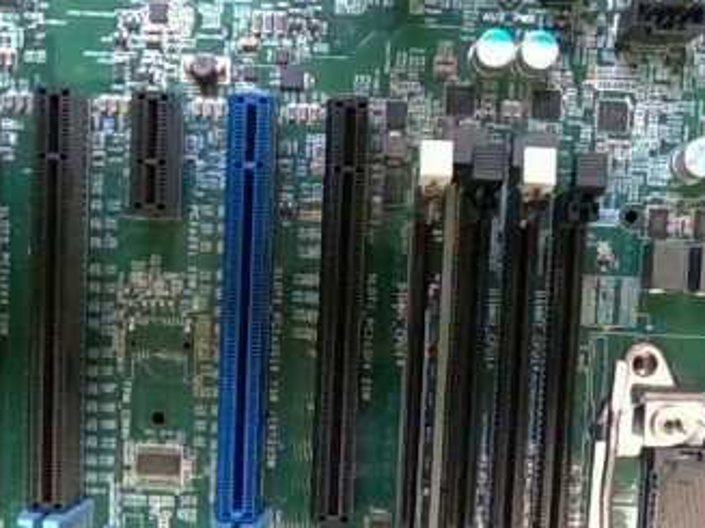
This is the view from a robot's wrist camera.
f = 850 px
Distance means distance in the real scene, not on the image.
The distance of the spot at 272,281 from the spot at 199,117 is about 3.9cm.
The distance between the lens and the spot at 182,61 is 19.1cm.
The camera sees the spot at 294,108 at a depth of 18.9cm.
distance from the spot at 382,332 to the spot at 182,61 is roughly 7.3cm
The distance between the lens and the spot at 272,281 is 18.8cm.
